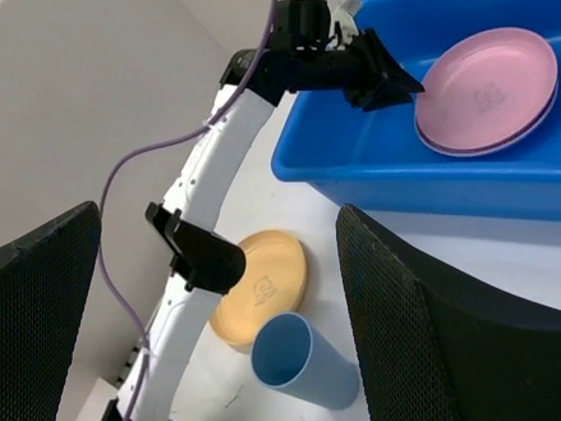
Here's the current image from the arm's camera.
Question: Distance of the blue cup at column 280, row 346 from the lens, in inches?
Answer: Approx. 23.9 inches

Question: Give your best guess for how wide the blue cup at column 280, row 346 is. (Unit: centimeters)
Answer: Approx. 7.4 centimeters

